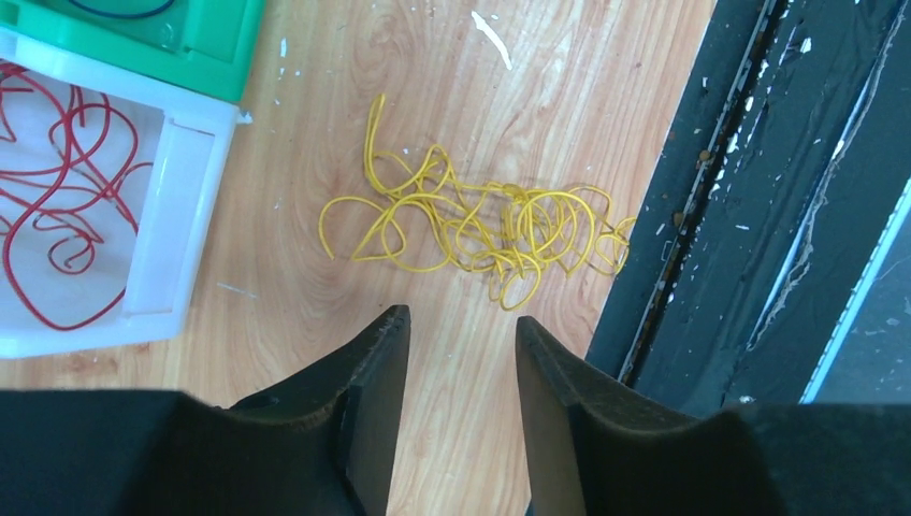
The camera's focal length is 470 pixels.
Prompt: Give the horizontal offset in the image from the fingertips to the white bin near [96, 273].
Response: 0.191 m to the left

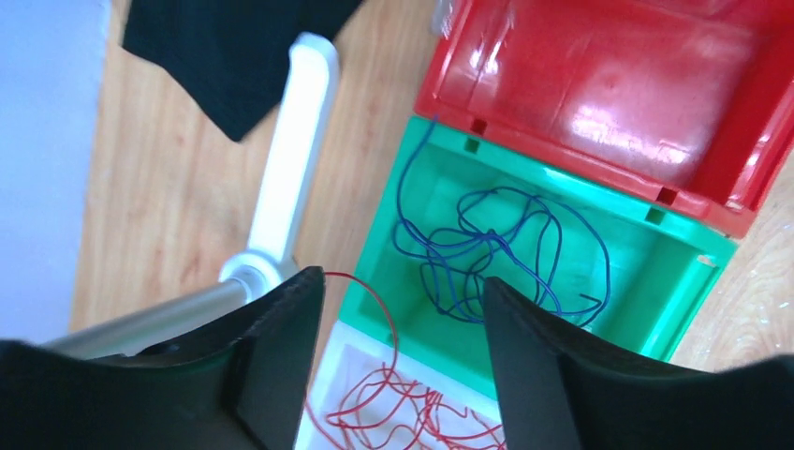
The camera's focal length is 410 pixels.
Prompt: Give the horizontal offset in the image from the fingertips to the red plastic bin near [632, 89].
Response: 0.135 m to the right

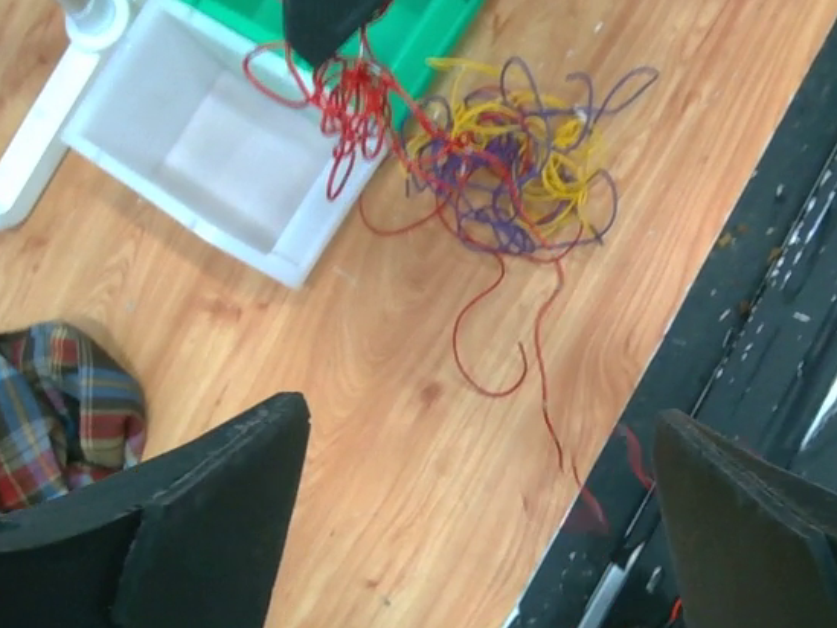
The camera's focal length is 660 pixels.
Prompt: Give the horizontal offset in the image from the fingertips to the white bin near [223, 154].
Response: 0.200 m to the left

